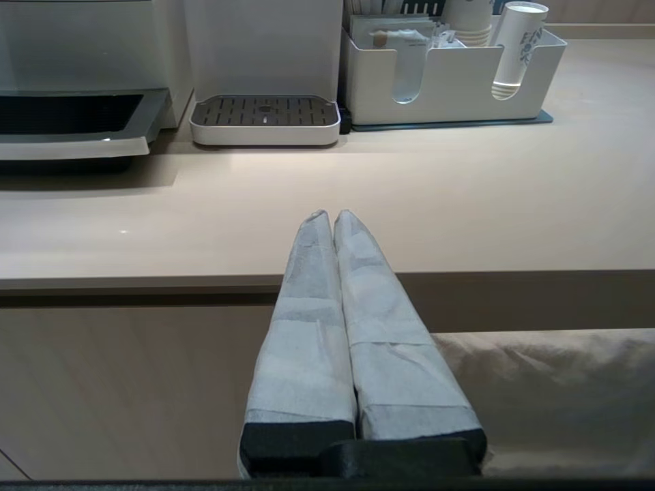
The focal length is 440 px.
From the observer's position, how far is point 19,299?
393mm

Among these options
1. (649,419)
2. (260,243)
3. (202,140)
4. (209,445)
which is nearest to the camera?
(260,243)

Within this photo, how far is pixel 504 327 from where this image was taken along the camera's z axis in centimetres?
47.5

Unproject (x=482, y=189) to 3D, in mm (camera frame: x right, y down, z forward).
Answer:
(172, -63, 515)

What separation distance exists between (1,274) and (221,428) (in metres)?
0.325

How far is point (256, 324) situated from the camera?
42.4cm

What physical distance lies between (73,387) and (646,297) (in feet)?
1.996

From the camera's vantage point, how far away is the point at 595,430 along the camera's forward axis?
31.24 inches

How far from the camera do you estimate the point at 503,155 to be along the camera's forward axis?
0.577 meters

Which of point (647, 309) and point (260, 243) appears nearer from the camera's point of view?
point (260, 243)

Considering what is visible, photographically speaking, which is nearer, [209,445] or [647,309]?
[647,309]

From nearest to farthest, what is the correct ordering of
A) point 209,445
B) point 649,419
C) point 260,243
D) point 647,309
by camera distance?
point 260,243, point 647,309, point 209,445, point 649,419

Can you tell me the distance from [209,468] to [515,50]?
0.718 metres

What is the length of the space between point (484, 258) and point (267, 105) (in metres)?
0.340

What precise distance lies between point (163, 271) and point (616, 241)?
1.432 ft

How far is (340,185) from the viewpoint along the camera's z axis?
50.3cm

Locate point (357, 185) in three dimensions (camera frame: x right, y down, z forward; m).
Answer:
(0.032, -0.068, 0.505)

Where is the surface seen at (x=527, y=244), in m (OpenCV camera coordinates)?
(0.192, -0.001, 0.446)

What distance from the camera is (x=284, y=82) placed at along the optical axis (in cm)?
60.0

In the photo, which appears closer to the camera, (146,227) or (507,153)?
(146,227)

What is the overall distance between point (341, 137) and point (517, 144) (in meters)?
0.230

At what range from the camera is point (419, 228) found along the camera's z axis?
45.4 cm

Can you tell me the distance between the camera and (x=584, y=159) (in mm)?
580
